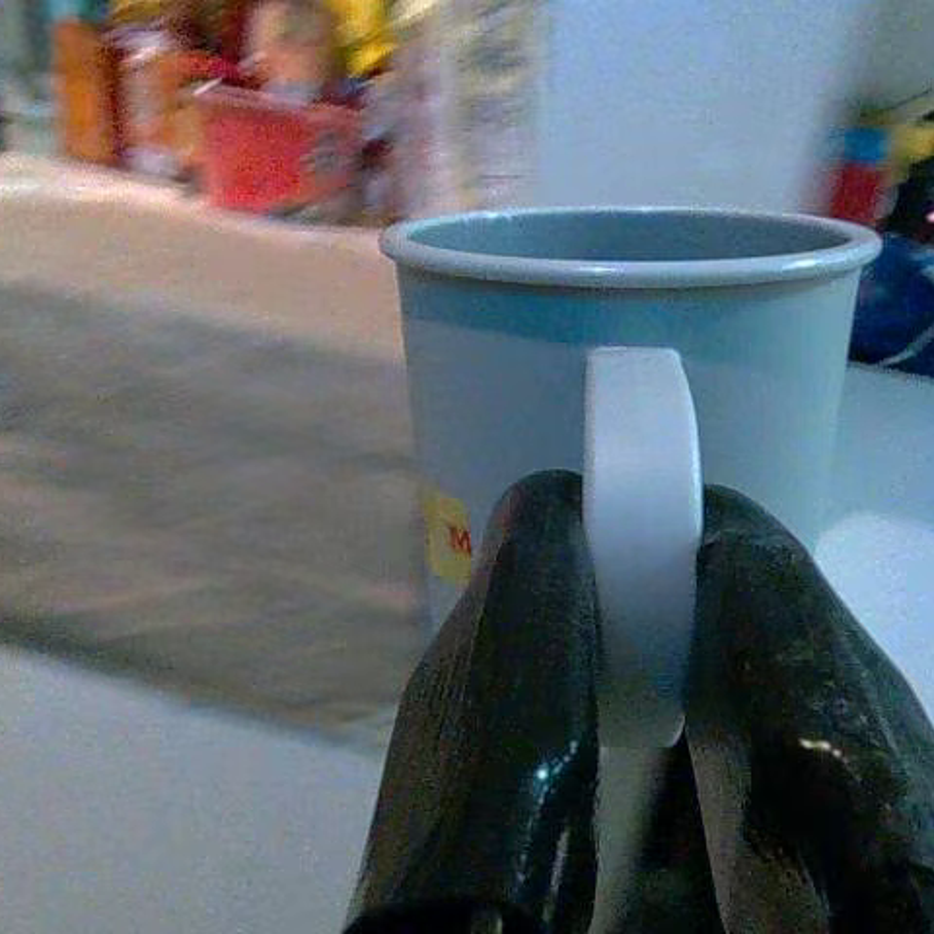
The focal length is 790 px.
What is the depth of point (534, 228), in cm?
18.6
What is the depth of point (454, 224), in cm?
16.8
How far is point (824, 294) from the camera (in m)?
0.120
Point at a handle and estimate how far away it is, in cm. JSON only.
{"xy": [645, 471], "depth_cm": 7.9}
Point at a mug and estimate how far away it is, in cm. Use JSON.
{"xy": [652, 351], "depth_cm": 10.4}
